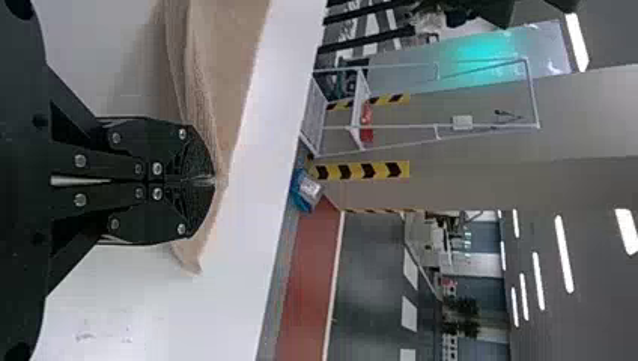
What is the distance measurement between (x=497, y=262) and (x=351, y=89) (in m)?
12.96

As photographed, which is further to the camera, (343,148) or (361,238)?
(361,238)

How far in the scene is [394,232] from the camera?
585.7 centimetres

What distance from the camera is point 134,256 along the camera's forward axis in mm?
377

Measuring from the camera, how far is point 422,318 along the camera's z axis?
8.28m

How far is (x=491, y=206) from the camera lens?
261.9cm

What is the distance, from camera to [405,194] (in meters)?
2.65

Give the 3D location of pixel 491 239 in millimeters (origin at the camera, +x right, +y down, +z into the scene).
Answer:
(6954, 2528, 13501)

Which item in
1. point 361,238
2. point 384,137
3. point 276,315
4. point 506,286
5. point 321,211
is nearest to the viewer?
point 276,315

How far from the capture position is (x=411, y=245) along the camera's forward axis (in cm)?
709.7

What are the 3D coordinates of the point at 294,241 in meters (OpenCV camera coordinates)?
(-0.218, 0.457, 2.395)

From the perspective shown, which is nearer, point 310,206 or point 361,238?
point 310,206

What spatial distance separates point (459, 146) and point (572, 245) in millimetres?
4230

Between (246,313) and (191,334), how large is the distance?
118 mm

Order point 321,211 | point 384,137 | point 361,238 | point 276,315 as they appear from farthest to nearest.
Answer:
point 361,238, point 321,211, point 384,137, point 276,315

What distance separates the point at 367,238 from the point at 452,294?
11001 mm

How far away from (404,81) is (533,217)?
6.86 metres

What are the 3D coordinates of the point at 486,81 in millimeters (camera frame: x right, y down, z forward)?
(1204, -719, 2400)

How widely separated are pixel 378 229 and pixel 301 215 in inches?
95.79

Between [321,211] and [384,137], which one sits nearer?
[384,137]

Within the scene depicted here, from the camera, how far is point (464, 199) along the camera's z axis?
257.6 centimetres

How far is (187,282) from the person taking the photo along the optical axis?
44.5 cm

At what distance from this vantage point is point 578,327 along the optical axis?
15.866 ft
